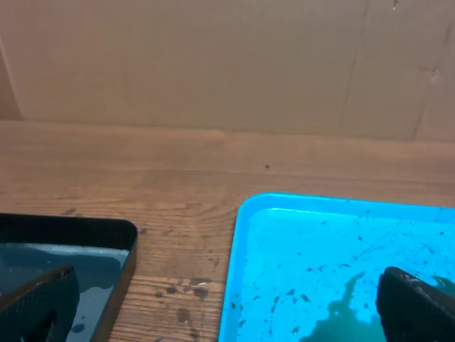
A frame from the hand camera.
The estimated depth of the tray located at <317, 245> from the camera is 33.6cm.
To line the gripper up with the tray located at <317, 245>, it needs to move 9.8cm right.
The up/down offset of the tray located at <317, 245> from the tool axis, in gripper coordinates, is 14.8cm down.
